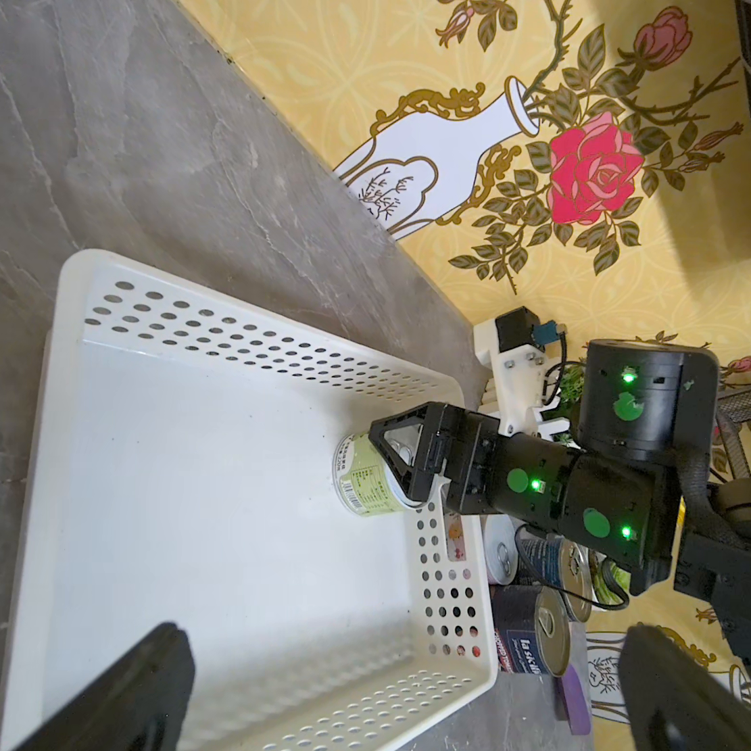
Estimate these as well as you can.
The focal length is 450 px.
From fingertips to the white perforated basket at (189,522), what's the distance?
Approximately 24.6 centimeters.

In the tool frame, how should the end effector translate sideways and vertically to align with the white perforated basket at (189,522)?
Left 13.7 centimeters; down 11.7 centimeters.

